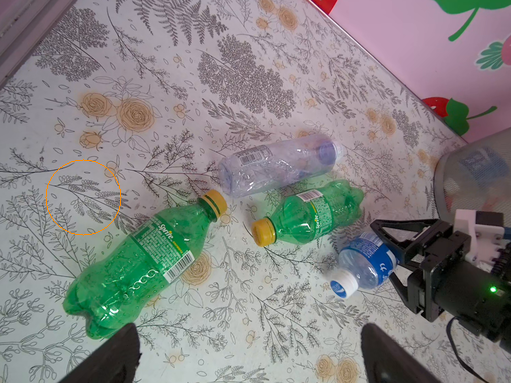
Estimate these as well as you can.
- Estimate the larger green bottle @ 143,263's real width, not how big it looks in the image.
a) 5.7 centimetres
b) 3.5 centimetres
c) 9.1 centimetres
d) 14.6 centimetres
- a
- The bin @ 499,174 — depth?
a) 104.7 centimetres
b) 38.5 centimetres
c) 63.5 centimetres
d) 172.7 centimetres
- b
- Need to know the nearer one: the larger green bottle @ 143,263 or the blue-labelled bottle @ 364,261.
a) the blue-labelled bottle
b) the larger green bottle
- b
